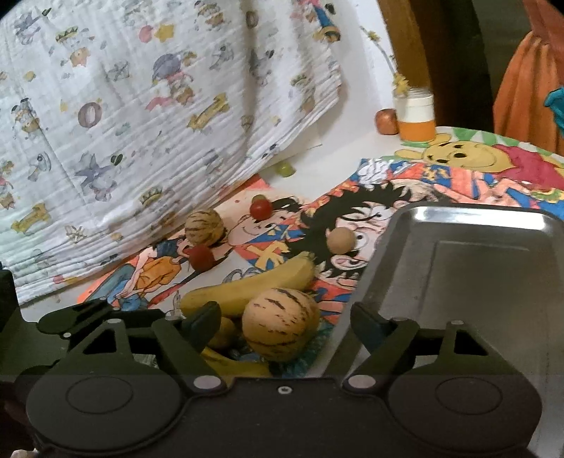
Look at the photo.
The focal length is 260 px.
Q1. Against the patterned cloth at (141, 123), is the striped melon farther from or nearer to the camera? Select farther or closer.
a: farther b: closer
A1. b

Q2. Taking the striped melon as the fixed target, in which direction, right or left, must the patterned cloth at (141, 123) travel within the frame?
a: right b: left
A2. a

Q3. Is the small tan ball too wide to go between the gripper's fingers at their full opening of 60 mm?
a: No b: Yes
A3. a

